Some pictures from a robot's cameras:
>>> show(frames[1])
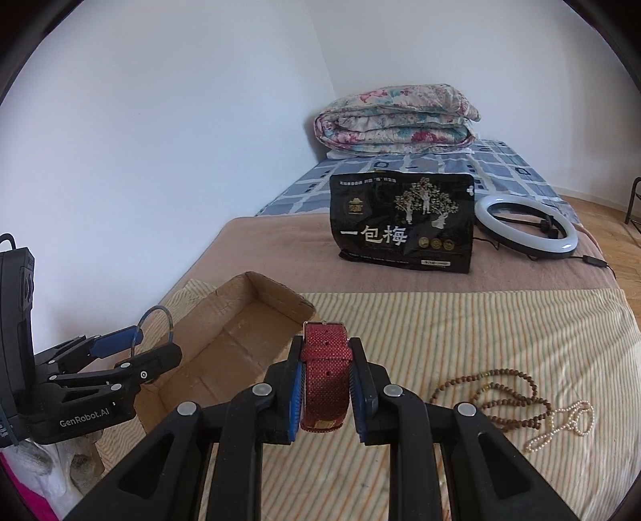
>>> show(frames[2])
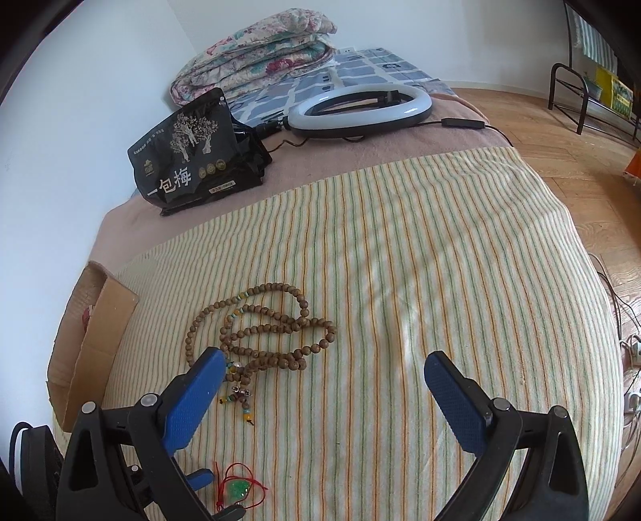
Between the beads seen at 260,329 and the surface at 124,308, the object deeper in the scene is the surface at 124,308.
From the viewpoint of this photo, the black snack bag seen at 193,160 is 294 mm away.
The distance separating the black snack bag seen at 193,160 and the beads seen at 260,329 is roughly 273 mm.
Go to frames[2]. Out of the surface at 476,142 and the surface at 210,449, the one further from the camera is the surface at 476,142.
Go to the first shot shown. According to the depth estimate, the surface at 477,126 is 1033 mm from the camera.
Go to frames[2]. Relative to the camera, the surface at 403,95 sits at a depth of 328 mm.
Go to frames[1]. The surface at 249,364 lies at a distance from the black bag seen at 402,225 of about 304 mm.
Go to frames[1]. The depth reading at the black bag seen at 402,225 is 364 mm.
